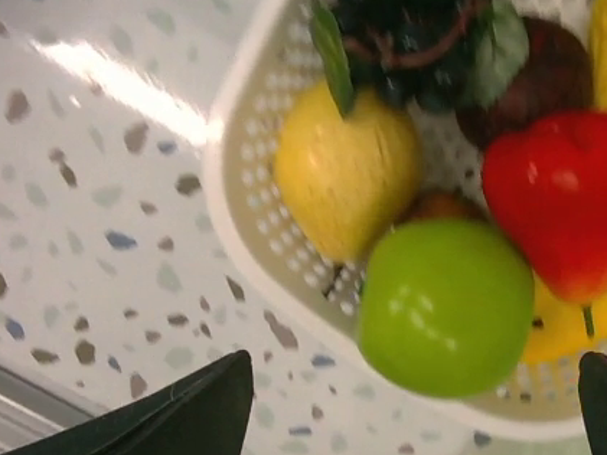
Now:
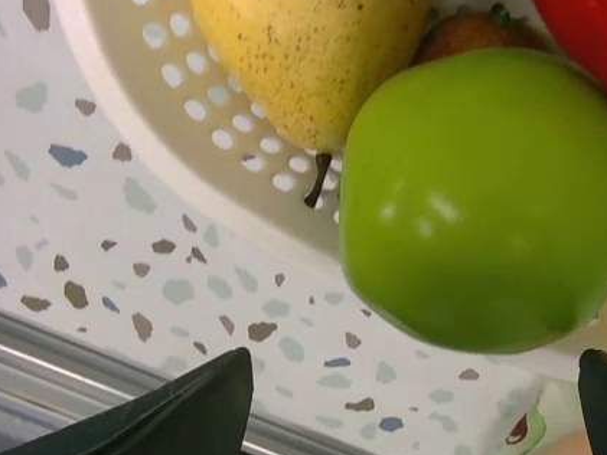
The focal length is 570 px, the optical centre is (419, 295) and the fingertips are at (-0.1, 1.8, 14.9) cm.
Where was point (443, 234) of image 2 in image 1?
[426, 322]
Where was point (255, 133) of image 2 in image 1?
[293, 245]
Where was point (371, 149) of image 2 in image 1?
[388, 266]
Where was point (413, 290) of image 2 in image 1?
[403, 354]
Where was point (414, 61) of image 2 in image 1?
[408, 215]
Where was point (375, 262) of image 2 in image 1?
[383, 333]
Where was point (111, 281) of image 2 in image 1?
[122, 344]
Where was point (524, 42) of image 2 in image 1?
[474, 214]
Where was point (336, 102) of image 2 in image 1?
[359, 235]
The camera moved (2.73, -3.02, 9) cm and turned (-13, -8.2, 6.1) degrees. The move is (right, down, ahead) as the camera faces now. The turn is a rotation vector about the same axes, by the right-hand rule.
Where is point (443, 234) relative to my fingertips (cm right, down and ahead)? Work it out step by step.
Same point in image 1: (426, 322)
Lens distortion: small
Without the rotation = (426, 322) rotated by (13, 8.2, -6.1) degrees = (505, 186)
Disparity in x = 505 - 443 = 62 px
Pixels from centre = 505 - 419 = 86 px
Depth = (focal length × move right - pixels from centre × move ahead) / disparity = (570 × 2.73 - 86 × 9) / 62 = (1556.1 - 774) / 62 = 782.1 / 62 = 12.6 cm
Right of the camera = (x - centre x) × depth / focal length = (443 - 419) × 12.6 / 570 = 0.5 cm
Down from the camera = (y - centre y) × depth / focal length = (234 - 295) × 12.6 / 570 = -1.3 cm
Offset = (right, down, depth) - fingertips = (0.5, -1.3, 12.6) - (-0.1, 1.8, 14.9) = (0.6, -3.1, -2.3) cm
If I closed now, would that point be between the fingertips? no
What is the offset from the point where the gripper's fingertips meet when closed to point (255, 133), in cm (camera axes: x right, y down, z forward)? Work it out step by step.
Same point in image 1: (293, 245)
Lens distortion: small
Without the rotation = (293, 245) rotated by (13, 8.2, -6.1) degrees = (361, 122)
Disparity in x = 361 - 255 = 106 px
Pixels from centre = 361 - 419 = -58 px
Depth = (focal length × move right - pixels from centre × move ahead) / disparity = (570 × 2.73 - (-58) × 9) / 106 = (1556.1 - (-522)) / 106 = 2078.1 / 106 = 19.6 cm
Right of the camera = (x - centre x) × depth / focal length = (255 - 419) × 19.6 / 570 = -5.6 cm
Down from the camera = (y - centre y) × depth / focal length = (133 - 295) × 19.6 / 570 = -5.6 cm
Offset = (right, down, depth) - fingertips = (-5.6, -5.6, 19.6) - (-0.1, 1.8, 14.9) = (-5.5, -7.4, 4.7) cm
If I closed now, would that point be between the fingertips? no
